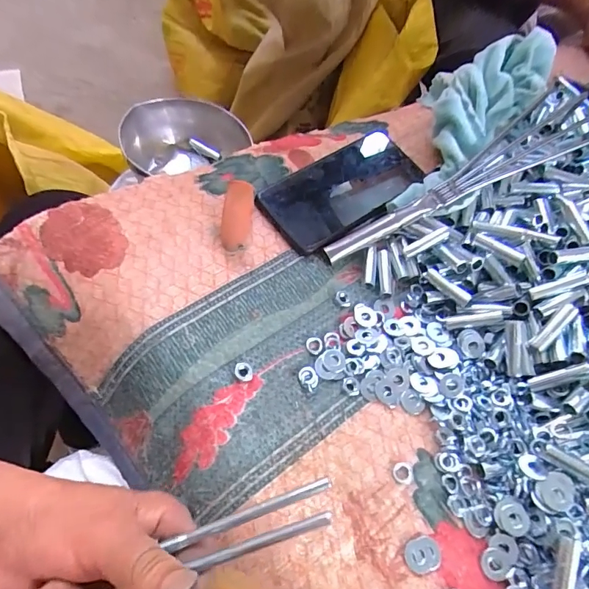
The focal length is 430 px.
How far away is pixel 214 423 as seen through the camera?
29.7 centimetres

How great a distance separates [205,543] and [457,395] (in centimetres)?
20.6

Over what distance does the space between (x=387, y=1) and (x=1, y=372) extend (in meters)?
0.826

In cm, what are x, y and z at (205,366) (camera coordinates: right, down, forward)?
(-6.5, 5.3, 31.6)

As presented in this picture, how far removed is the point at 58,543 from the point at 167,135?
430 millimetres

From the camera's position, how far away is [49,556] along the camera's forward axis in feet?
0.656

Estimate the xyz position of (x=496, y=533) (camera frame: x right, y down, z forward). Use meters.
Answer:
(0.135, 0.160, 0.288)

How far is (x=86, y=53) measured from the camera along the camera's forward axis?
114.5 centimetres

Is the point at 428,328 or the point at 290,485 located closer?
the point at 290,485

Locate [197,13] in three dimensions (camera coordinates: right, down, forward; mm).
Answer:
(-218, -634, 972)

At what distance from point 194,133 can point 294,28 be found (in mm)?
377

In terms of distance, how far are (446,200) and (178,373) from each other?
0.271 m

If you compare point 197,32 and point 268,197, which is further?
point 197,32

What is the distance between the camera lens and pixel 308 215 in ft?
1.247

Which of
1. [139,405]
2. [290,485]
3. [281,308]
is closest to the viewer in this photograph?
[290,485]

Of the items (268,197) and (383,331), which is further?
(268,197)

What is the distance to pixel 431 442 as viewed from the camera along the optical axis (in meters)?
0.317

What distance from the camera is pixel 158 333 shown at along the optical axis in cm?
32.1

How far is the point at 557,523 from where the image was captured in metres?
0.278

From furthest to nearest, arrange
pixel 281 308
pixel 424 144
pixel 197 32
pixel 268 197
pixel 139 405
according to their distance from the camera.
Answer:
1. pixel 197 32
2. pixel 424 144
3. pixel 268 197
4. pixel 281 308
5. pixel 139 405

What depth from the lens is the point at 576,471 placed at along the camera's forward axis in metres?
0.287

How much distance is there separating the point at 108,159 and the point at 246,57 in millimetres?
501

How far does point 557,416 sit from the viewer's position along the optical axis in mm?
317
